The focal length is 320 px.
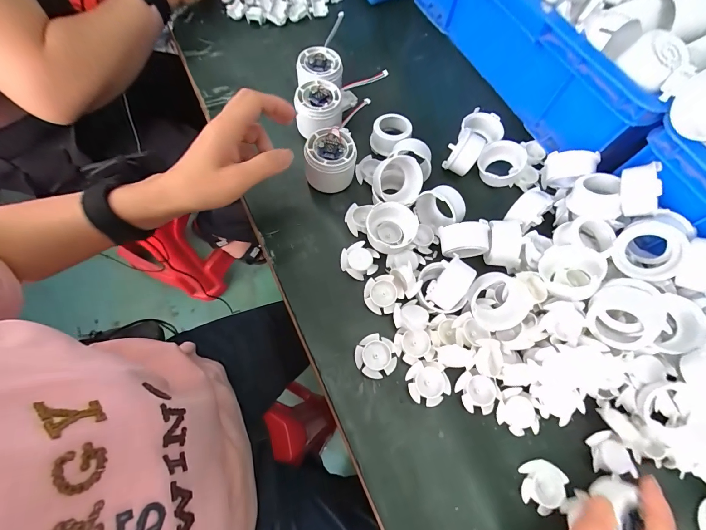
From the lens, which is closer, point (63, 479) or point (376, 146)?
point (63, 479)

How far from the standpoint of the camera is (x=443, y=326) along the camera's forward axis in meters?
0.34

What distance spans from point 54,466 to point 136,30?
585mm

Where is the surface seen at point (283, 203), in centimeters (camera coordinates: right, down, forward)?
(-8.3, -7.4, 38.8)

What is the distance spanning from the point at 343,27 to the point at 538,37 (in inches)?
9.92

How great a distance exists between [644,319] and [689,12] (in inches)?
13.97

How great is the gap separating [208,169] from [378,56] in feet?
1.39

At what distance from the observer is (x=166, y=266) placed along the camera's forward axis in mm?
898

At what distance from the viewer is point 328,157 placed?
1.180 feet

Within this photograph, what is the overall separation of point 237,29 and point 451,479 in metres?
0.67

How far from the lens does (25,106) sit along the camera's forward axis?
396 millimetres

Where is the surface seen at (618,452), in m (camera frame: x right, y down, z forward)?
(0.242, 0.170, 0.295)

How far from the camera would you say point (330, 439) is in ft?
3.07

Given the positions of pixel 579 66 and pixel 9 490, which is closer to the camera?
pixel 9 490

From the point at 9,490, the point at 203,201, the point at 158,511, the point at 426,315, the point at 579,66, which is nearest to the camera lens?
the point at 9,490

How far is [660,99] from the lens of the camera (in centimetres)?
31.2

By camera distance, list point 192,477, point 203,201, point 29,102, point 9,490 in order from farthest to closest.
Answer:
point 29,102 → point 203,201 → point 192,477 → point 9,490

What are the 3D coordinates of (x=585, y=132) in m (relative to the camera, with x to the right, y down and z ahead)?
(0.280, -0.160, 0.391)

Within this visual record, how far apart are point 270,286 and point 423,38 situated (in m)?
0.88

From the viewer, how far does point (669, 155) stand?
12.37 inches

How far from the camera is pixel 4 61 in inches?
14.53

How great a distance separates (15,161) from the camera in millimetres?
534

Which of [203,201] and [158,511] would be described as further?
[203,201]
